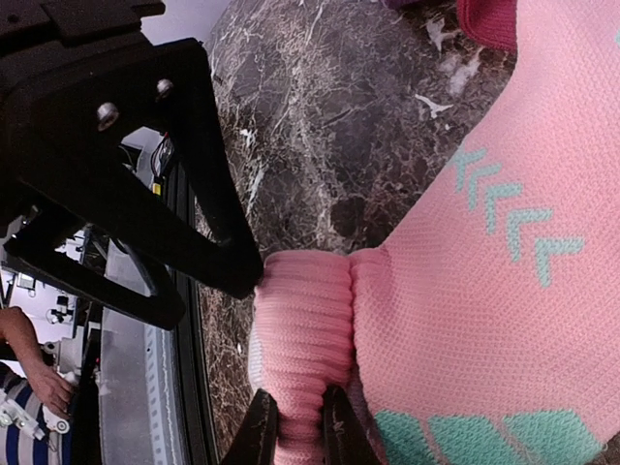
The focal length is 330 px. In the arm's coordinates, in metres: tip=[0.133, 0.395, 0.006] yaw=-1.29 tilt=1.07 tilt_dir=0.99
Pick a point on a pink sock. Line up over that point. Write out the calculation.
Pink sock: pixel (479, 320)
Spot straight below the gripper: (339, 393)
Offset right in the image ≈ 0.055 m
Offset up in the image ≈ 0.024 m
Image right, in the arm's axes = (cos(yaw), sin(yaw)) = (cos(-1.29), sin(-1.29)) = (0.277, -0.961)
Image up, in the arm's axes = (-sin(yaw), cos(yaw)) = (0.961, 0.277)
Move = offset right × image right + offset up × image up = 0.055 × (0.277, -0.961) + 0.024 × (0.961, 0.277) = (0.038, -0.046) m
Target = tip + move = (0.133, 0.395) + (0.038, -0.046) = (0.171, 0.349) m
Length of the move = √(0.038² + (-0.046)²) = 0.060 m
Lined up already (within 0.02 m)? 0.060 ≥ 0.02, so no
